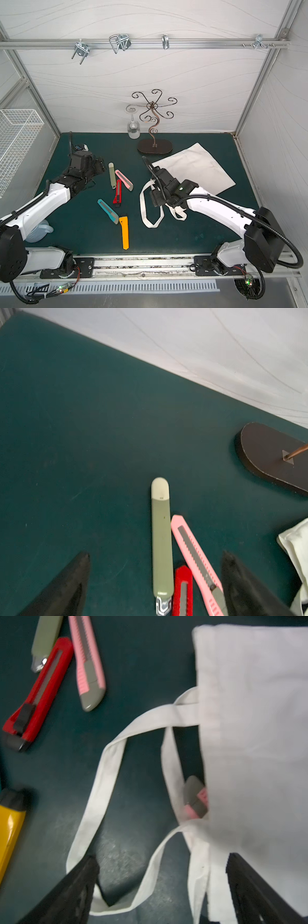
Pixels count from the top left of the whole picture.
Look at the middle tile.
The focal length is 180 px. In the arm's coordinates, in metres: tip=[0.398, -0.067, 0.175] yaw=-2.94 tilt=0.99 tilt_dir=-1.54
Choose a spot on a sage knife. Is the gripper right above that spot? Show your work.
Sage knife: pixel (162, 542)
Going straight down, the gripper lands at: (124, 565)
Offset right in the picture ≈ 0.047 m
Offset up in the picture ≈ 0.026 m
Picture right, in the arm's axes = (cos(yaw), sin(yaw)) = (cos(-2.94), sin(-2.94)) = (-0.980, -0.200)
Picture up, in the arm's axes = (-sin(yaw), cos(yaw)) = (0.200, -0.980)
Move = offset right * picture right + offset up * picture up = 0.047 * (-0.980, -0.200) + 0.026 * (0.200, -0.980) = (-0.041, -0.035) m
Target = tip + move = (0.398, -0.067) + (-0.041, -0.035) = (0.357, -0.102) m
Length of the move = sqrt((-0.041)^2 + (-0.035)^2) = 0.054 m
Lined up (within 0.02 m)? 0.054 >= 0.02, so no
